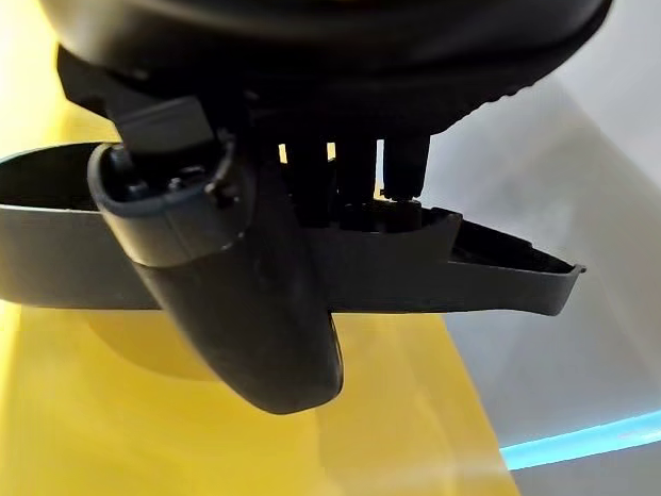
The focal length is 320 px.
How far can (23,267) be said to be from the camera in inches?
3.35

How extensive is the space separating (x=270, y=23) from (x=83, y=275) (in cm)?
8.5

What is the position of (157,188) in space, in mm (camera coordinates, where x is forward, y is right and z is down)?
(56, -30, -10)

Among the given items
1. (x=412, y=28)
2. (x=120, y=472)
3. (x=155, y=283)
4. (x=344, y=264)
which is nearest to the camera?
(x=412, y=28)

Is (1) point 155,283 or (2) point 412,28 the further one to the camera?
(1) point 155,283

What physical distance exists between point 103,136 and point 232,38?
230 mm

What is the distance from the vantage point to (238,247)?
62 millimetres

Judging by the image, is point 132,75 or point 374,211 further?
point 374,211

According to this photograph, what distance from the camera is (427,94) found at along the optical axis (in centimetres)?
5.5

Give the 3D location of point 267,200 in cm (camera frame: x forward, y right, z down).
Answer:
(6.5, -1.3, -1.0)

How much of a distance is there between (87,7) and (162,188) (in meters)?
0.03

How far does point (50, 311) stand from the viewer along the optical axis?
0.15 m

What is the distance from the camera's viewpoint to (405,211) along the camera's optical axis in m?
0.11

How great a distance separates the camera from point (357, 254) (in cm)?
9.3

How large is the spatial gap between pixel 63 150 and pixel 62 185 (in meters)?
0.01

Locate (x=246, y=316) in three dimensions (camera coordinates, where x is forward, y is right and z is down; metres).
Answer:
(0.072, -0.019, 0.015)

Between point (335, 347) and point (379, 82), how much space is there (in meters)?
0.07

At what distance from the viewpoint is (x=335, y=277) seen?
0.10m

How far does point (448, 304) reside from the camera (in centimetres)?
11.2

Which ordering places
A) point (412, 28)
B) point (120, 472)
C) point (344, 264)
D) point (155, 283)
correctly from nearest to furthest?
point (412, 28) → point (155, 283) → point (344, 264) → point (120, 472)

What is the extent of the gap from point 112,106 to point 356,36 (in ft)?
0.13

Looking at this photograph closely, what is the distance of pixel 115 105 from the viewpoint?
52mm

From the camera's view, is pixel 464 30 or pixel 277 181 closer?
pixel 464 30
